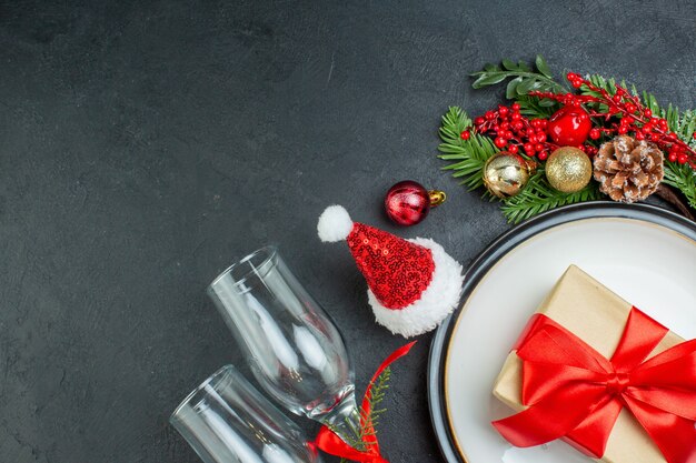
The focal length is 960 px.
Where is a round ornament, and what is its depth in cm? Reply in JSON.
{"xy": [410, 202], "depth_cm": 69.6}
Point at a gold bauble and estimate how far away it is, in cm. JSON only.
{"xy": [506, 173], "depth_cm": 68.7}
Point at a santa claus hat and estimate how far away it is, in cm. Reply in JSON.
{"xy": [398, 273], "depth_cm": 64.3}
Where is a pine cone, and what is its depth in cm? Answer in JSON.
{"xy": [628, 169], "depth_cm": 68.0}
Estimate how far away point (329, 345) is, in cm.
62.7
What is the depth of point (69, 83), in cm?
75.5
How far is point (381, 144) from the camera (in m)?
0.737
